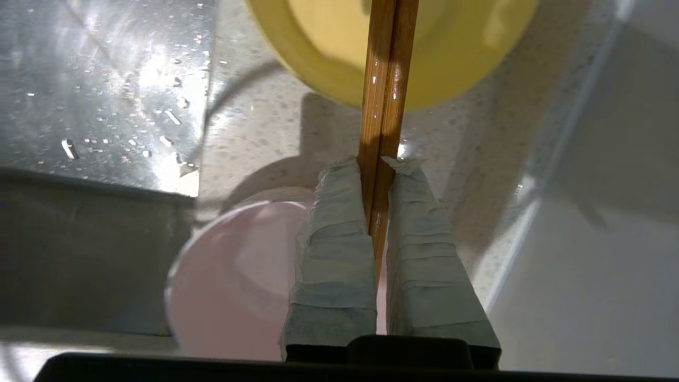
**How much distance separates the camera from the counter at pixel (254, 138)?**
That's 19.8 cm.

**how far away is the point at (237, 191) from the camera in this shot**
Somewhere near 20.8 cm.

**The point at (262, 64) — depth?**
About 18.5 cm.

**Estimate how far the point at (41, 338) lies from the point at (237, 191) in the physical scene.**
I'd say 18.8 cm.

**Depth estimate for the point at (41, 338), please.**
It's about 24.3 cm away.

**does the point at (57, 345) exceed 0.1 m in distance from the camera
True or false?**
true

